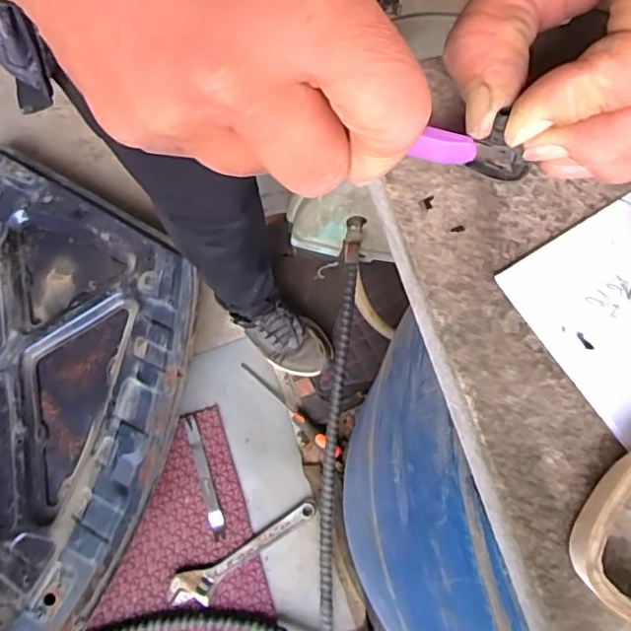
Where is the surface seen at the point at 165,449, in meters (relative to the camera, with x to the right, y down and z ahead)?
(-0.270, 0.240, 1.028)

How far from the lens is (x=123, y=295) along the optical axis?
1.151 meters

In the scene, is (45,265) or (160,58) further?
(45,265)

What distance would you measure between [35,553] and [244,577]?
359 mm

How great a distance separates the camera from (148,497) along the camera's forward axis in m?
0.995

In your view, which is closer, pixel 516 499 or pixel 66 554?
pixel 516 499

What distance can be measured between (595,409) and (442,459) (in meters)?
0.108

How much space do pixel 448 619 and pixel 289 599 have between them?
2.590ft

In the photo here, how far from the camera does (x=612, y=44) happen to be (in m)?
0.159

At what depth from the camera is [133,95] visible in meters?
0.157

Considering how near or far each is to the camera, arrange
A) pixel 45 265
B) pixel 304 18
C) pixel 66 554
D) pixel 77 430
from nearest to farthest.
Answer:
pixel 304 18
pixel 66 554
pixel 77 430
pixel 45 265

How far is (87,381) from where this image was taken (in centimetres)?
111.6

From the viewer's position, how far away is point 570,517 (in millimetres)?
168

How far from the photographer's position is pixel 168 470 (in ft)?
3.518

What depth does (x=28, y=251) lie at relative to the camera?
1.229 m

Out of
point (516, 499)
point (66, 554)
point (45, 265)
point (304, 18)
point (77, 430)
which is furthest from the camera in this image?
point (45, 265)

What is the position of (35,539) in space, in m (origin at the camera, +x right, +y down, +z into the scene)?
(-0.485, 0.388, 0.991)

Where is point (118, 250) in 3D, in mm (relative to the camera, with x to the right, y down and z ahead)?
(-410, -135, 1192)

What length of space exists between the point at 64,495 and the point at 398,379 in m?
0.861

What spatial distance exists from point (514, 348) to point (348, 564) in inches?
36.91

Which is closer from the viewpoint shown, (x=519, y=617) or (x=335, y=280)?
(x=519, y=617)

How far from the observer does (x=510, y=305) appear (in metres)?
0.190

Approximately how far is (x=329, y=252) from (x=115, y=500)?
0.589 m
